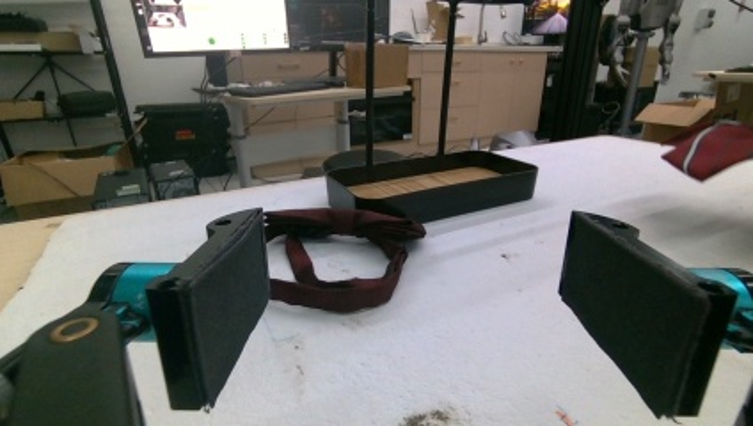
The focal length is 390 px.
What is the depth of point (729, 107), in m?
1.73
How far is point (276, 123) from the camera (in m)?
2.36
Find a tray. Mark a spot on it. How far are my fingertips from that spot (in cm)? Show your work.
Where the fingertips would meet: at (409, 238), depth ≈ 11.4 cm
Tray: at (487, 189), depth ≈ 35.5 cm
Forward = object depth − fingertip depth = 35.5 − 11.4 = 24.1 cm
Right of the fingertips ≈ 9.2 cm
Down from the fingertips ≈ -2.9 cm
Straight-line distance = √(forward² + right² + down²) = √(24.1² + 9.2² + (-2.9)²) = 26.0 cm
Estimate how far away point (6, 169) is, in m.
1.86
